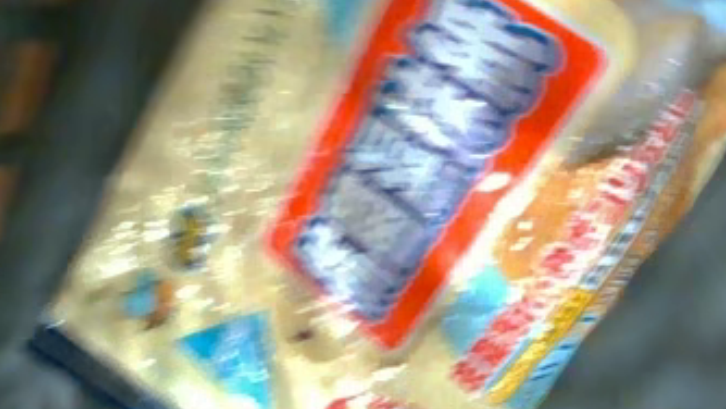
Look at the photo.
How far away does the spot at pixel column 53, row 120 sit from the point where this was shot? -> 192 millimetres
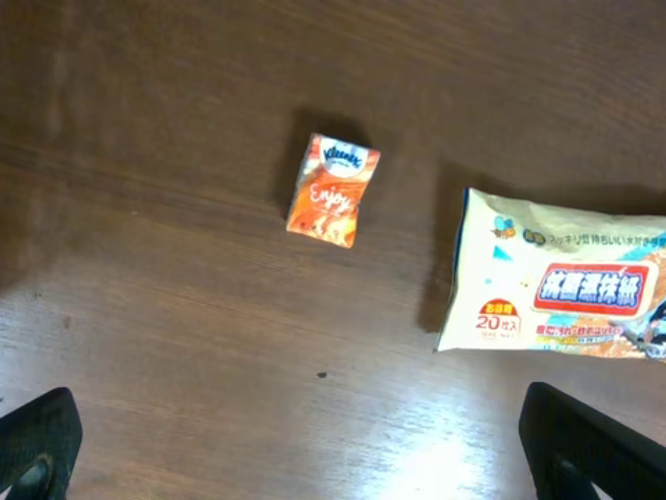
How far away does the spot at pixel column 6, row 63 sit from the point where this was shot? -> 307 millimetres
